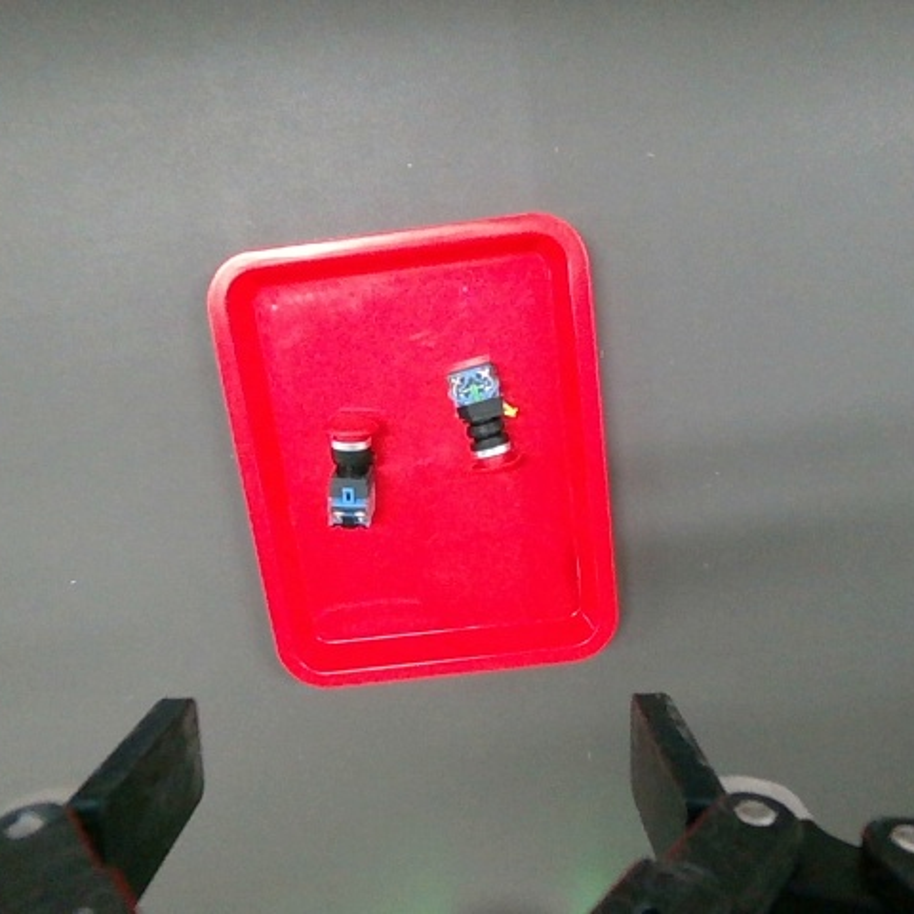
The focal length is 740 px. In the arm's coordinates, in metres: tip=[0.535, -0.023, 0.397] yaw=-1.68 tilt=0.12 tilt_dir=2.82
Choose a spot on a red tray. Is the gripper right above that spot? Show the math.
Red tray: pixel (482, 570)
Where the gripper would land: (463, 440)
Error right in the image: about 0.014 m
Error up in the image: about -0.105 m
Image right, in the arm's axes = (cos(yaw), sin(yaw)) = (cos(-1.68), sin(-1.68)) = (-0.109, -0.994)
Image up, in the arm's axes = (-sin(yaw), cos(yaw)) = (0.994, -0.109)
Move = error right * image right + error up * image up = 0.014 * (-0.109, -0.994) + (-0.105) * (0.994, -0.109) = (-0.106, -0.002) m
Goal = tip + move = (0.535, -0.023) + (-0.106, -0.002) = (0.429, -0.025) m
Distance to move = sqrt((-0.106)^2 + (-0.002)^2) = 0.106 m
Lined up (within 0.02 m)? 0.106 >= 0.02, so no
